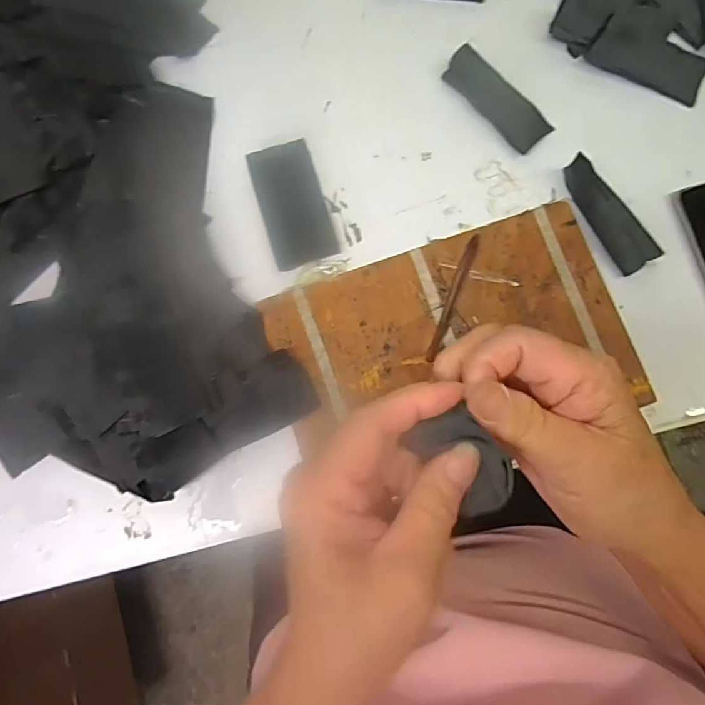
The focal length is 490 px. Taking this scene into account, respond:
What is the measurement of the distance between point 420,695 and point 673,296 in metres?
0.343

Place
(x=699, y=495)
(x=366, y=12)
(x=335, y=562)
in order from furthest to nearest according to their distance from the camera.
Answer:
(x=699, y=495) → (x=366, y=12) → (x=335, y=562)

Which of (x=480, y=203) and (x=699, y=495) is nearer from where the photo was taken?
(x=480, y=203)

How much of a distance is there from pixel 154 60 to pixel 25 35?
3.89 inches

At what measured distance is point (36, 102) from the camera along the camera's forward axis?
0.423 meters

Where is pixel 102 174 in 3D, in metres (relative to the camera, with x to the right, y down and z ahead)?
(-0.210, -0.151, 0.419)

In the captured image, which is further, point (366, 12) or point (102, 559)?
point (366, 12)

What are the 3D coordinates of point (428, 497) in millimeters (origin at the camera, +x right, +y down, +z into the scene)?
(28, 53, 184)

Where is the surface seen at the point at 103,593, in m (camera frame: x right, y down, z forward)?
(-0.435, 0.421, 0.912)

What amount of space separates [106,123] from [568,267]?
1.332ft

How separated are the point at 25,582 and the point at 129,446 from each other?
12.4cm

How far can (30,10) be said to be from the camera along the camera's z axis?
417 millimetres

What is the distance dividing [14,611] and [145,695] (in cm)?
39.2

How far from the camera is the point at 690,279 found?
0.392 meters

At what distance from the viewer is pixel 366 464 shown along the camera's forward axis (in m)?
0.178

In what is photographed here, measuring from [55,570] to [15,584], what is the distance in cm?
3.0

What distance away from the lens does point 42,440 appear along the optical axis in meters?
0.397

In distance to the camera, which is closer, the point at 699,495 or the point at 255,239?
the point at 255,239

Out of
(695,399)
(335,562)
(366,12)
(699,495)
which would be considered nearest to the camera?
(335,562)

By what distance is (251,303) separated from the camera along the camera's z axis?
1.323 ft

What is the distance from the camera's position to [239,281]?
0.410 metres

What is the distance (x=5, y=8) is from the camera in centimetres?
41.0

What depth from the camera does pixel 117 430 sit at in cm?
38.9
